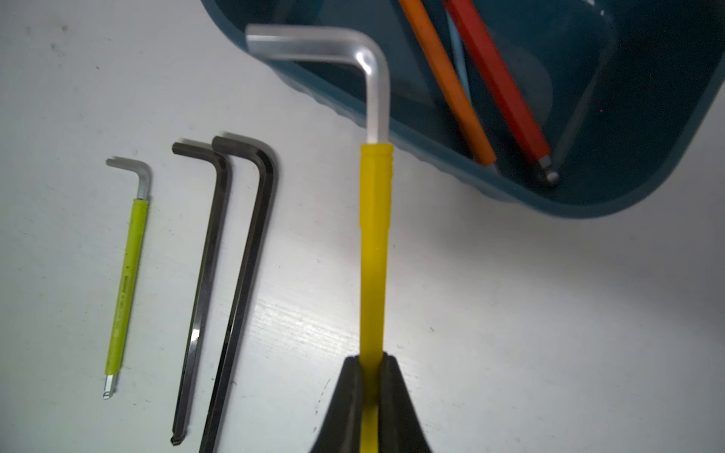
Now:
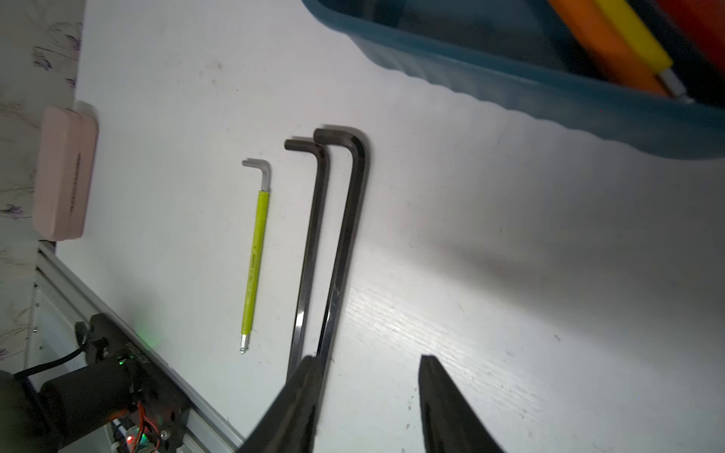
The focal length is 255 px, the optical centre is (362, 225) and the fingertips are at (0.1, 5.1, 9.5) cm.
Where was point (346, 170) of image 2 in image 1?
[252, 184]
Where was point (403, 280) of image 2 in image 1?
[311, 294]
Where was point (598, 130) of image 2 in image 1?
[457, 176]
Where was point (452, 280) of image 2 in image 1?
[356, 291]
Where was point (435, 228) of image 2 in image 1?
[342, 245]
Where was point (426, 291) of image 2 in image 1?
[333, 303]
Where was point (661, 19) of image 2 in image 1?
[493, 105]
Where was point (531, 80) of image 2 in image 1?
[411, 140]
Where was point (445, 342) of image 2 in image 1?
[349, 346]
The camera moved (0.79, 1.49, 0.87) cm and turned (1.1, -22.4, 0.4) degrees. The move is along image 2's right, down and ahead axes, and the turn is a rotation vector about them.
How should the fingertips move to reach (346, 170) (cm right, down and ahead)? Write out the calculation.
In image 1: (252, 184)
Lens distortion: small, but non-square pixels can throw off triangulation
Depth by eye ≈ 19.3 cm
Right of the camera ≈ -1.2 cm
Down from the camera ≈ -3.9 cm
From the fingertips = (right, down, depth) − fingertips = (-1.2, -3.9, 19.3) − (0.1, 5.1, 9.5) = (-1.3, -9.0, 9.8) cm
Would closing now pinch that exact spot? no
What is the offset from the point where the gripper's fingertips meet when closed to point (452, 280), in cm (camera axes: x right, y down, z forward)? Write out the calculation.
In image 1: (356, 291)
Lens distortion: small, but non-square pixels can throw off triangulation
Depth by eye ≈ 16.3 cm
Right of the camera ≈ 5.8 cm
Down from the camera ≈ 3.3 cm
From the fingertips = (right, down, depth) − fingertips = (5.8, 3.3, 16.3) − (0.1, 5.1, 9.5) = (5.7, -1.8, 6.8) cm
Would closing now pinch that exact spot? no
